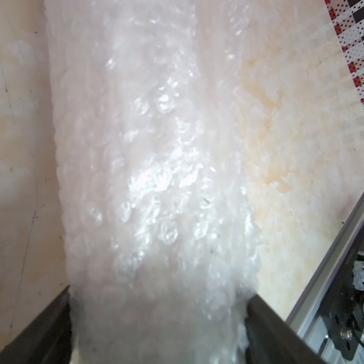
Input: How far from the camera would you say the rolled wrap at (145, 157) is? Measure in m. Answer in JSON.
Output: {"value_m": 0.067}
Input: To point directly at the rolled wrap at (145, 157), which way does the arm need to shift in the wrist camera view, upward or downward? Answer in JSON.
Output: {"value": "up"}
